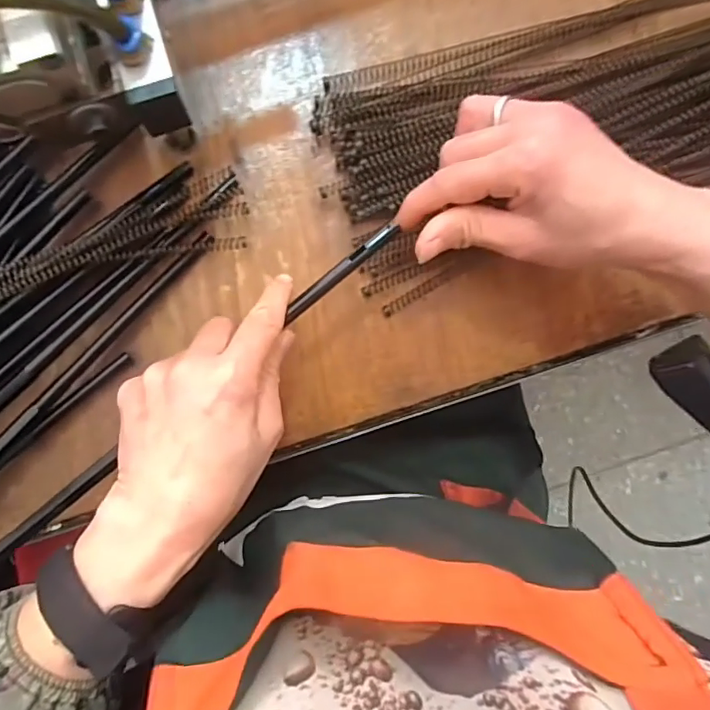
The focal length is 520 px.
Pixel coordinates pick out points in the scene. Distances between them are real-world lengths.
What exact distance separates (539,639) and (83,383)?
28.6cm

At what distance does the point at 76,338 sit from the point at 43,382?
0.034m

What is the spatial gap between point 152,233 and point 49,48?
15.6cm

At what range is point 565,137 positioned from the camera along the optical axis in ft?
0.862

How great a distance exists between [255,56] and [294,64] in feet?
0.085

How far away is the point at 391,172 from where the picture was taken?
329 mm

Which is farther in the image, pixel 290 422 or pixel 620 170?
pixel 290 422

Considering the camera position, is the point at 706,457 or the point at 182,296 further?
the point at 706,457

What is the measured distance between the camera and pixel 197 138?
0.330m

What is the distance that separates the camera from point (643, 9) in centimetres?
35.6

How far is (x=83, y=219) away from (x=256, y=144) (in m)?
0.124

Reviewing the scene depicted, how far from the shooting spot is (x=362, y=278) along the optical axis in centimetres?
34.8

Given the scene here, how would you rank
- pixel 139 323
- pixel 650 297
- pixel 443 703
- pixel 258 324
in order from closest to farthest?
1. pixel 443 703
2. pixel 258 324
3. pixel 139 323
4. pixel 650 297

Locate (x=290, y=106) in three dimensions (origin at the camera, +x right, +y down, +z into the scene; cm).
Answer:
(-4.4, -16.4, 34.0)

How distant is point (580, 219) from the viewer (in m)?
0.258

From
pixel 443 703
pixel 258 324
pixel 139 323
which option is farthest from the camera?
pixel 139 323

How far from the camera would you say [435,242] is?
282 millimetres

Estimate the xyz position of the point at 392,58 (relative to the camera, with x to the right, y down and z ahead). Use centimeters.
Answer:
(2.2, -19.2, 34.1)

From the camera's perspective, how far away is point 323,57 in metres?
0.339

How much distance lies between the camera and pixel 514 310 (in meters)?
0.364

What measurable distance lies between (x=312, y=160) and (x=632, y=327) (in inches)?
9.33

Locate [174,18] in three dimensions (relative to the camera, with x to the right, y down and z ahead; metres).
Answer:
(-0.117, -0.216, 0.320)
